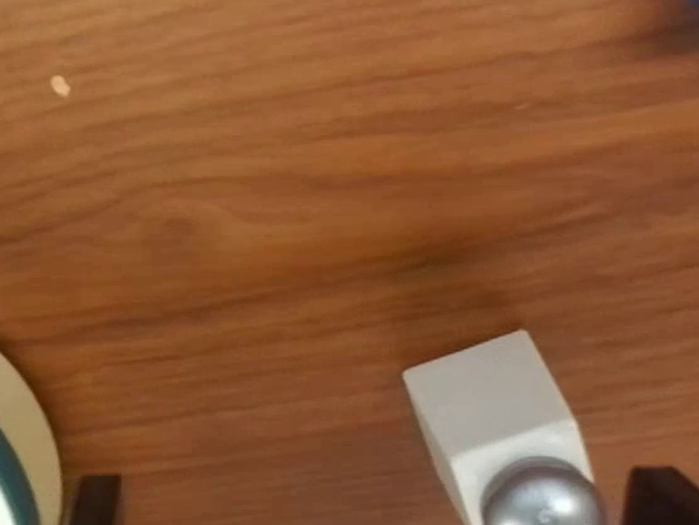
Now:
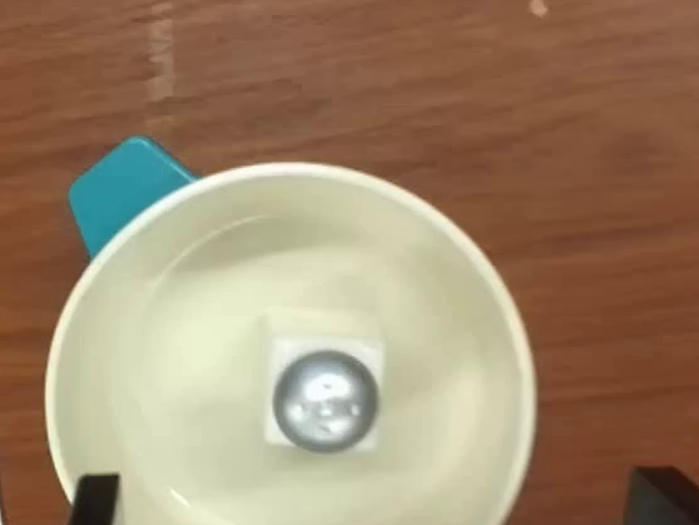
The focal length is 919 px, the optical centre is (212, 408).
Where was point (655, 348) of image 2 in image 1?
[221, 425]
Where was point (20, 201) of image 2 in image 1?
out of view
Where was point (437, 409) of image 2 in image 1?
hidden
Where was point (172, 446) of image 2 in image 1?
out of view
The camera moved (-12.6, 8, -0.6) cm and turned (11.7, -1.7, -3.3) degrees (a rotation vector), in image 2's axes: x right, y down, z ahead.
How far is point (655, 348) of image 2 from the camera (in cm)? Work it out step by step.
Same point in image 1: (221, 425)
Lens distortion: small
With the camera's turn undone = (221, 425) rotated by (-11.7, 1.7, 3.3) degrees = (242, 617)
Shift in x = 242 - 655 = -413 px
Pixels from centre = 242 - 212 = 30 px
Depth = (focal length * move right - pixels from centre * move ahead) / shift = (919 * (-12.6) - 30 * (-0.6)) / (-413) = (-11579.4 - (-18)) / (-413) = -11561.4 / (-413) = 28.0 cm
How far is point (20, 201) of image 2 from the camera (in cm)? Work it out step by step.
Same point in image 1: out of view, so can't triangulate
Depth by eye ~ 30.1 cm
